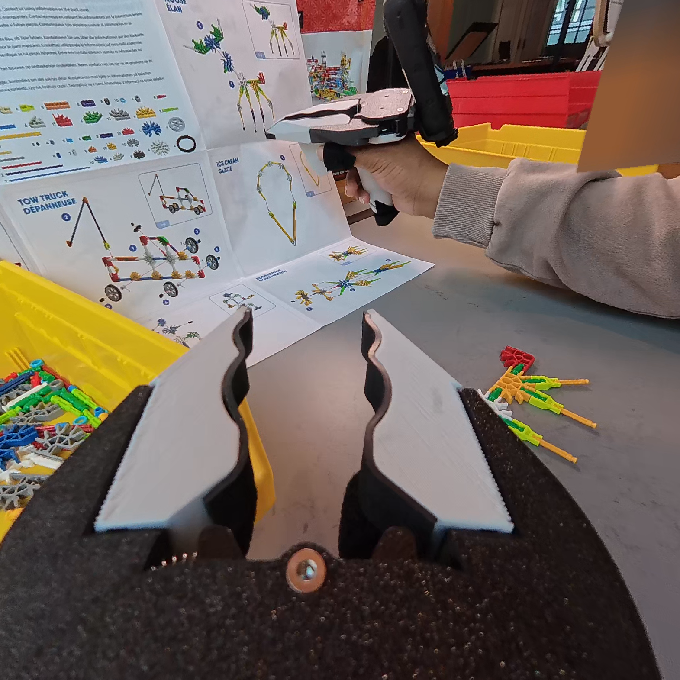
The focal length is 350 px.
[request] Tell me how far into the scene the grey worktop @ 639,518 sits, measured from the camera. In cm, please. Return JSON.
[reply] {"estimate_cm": 19.7}
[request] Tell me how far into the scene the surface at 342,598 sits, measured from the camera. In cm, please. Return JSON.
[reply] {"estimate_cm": 4.8}
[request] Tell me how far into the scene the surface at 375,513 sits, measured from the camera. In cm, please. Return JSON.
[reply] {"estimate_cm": 7.6}
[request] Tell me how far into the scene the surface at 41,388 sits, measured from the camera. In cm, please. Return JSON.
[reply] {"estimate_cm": 26.6}
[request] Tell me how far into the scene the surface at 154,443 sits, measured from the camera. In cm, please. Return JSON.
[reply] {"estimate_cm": 7.3}
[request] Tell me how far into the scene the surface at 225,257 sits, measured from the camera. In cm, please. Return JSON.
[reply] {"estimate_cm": 41.3}
